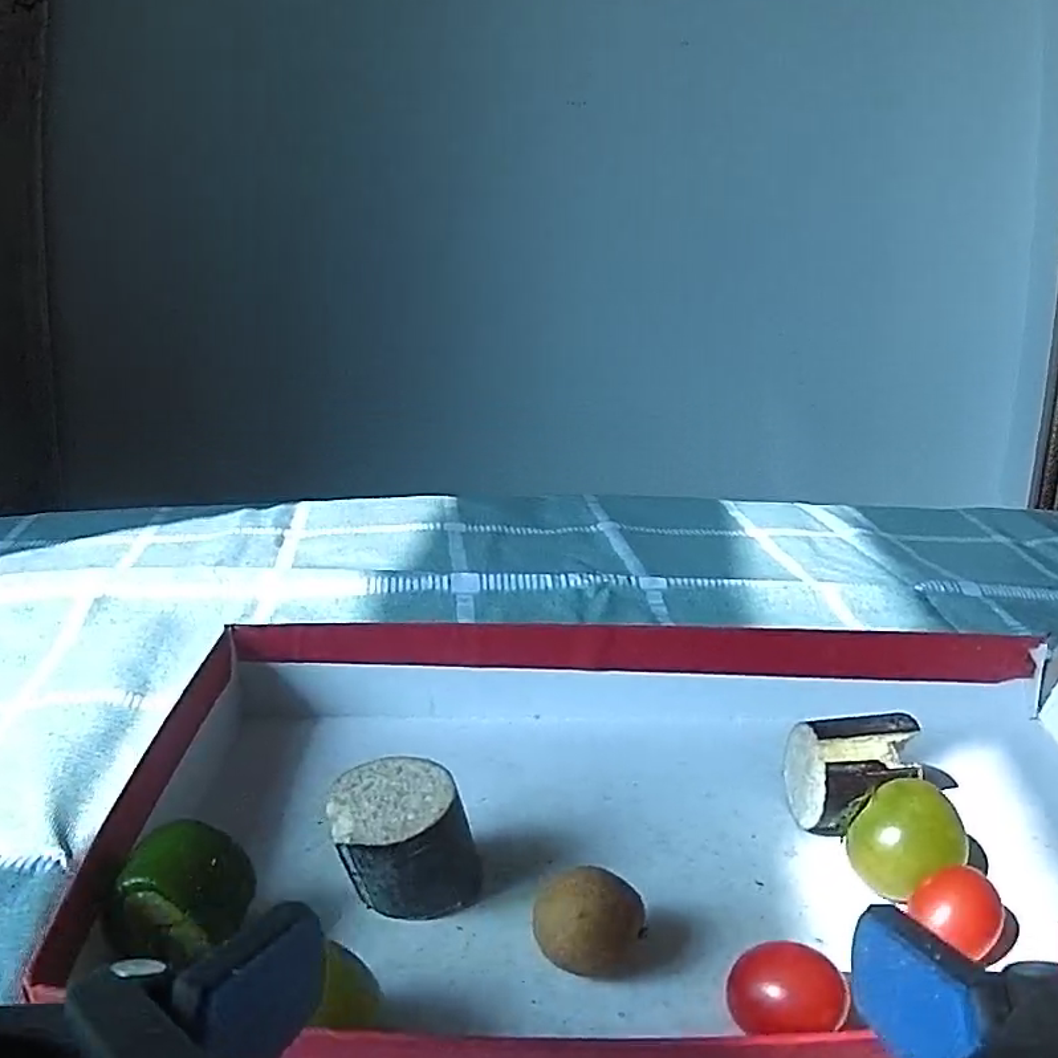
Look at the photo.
Suppose I rotate this shot 90° counterclockwise to make it portrait. Will the green grape @ (904, 833) sit higher or lower in the frame than the green chunk?
A. higher B. lower

A.

Pushing the green chunk from its right side in the image, would it travel toward the middle or the edge of the photo?
A. the middle B. the edge

B.

If the brown longan were shoved sideways into the green grape @ (904, 833), which side of the brown longan would take the hit, right or left, as the camera sees it?
A. left B. right

B.

